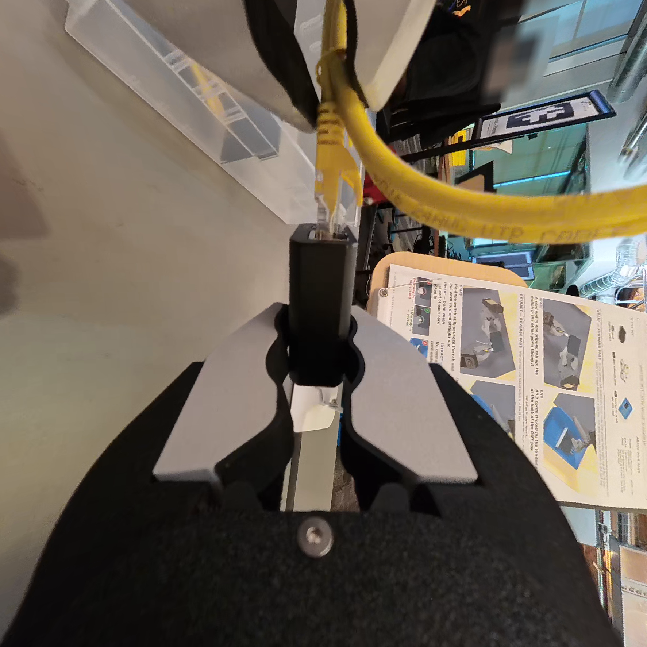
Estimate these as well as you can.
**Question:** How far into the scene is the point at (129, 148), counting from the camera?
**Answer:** Estimated at 23.0cm.

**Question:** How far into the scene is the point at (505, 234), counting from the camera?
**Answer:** Estimated at 6.7cm.

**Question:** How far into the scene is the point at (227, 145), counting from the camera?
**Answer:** Estimated at 28.0cm.

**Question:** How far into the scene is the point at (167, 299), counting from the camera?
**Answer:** Estimated at 25.8cm.

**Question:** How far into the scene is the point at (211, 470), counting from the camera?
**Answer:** Estimated at 6.1cm.

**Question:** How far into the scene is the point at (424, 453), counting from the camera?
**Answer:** Estimated at 6.6cm.

